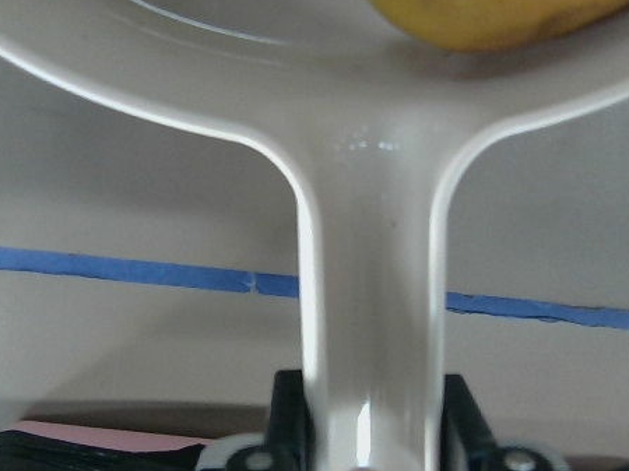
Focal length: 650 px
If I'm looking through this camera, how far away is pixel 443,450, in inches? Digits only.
5.3
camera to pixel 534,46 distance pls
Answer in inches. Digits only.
6.0
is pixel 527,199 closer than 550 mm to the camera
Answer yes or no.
yes
